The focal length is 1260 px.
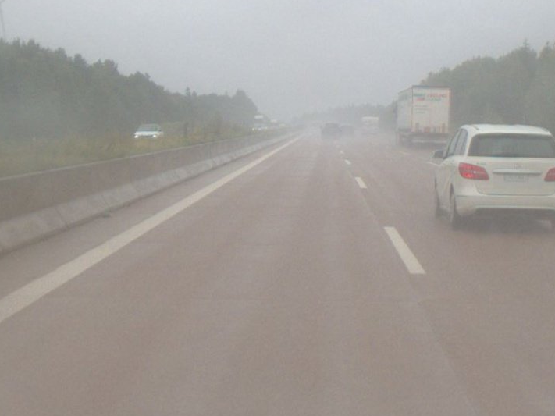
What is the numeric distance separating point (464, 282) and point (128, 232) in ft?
15.2

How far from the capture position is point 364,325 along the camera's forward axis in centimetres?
992

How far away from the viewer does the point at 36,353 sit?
28.1 ft

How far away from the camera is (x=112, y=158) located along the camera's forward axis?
2313 centimetres

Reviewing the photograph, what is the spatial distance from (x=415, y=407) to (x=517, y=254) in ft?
33.4

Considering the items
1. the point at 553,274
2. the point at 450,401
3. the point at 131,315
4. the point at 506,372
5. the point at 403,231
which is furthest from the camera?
the point at 403,231

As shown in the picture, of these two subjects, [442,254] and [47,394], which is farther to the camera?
[442,254]

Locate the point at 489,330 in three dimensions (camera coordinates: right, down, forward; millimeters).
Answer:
(1571, 867, 9368)

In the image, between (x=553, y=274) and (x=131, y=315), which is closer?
(x=131, y=315)

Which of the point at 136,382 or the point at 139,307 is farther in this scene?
the point at 139,307

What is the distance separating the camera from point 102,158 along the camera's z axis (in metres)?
22.6

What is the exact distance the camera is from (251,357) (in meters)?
8.54

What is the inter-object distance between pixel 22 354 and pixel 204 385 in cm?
146

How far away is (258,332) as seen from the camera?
9.39 metres

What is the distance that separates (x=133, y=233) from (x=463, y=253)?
4561 millimetres

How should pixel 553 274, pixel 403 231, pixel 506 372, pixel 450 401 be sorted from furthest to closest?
pixel 403 231
pixel 553 274
pixel 506 372
pixel 450 401

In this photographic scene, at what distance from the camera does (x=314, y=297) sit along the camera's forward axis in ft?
37.5

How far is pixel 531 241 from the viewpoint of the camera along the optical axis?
1686cm

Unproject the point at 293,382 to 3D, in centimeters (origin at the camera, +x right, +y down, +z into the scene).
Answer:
(10, 99, 767)

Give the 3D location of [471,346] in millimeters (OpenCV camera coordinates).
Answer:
(1366, 919, 8858)

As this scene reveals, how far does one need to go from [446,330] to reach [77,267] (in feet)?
17.0

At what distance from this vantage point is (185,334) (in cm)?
937

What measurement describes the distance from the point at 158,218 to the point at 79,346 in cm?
1173
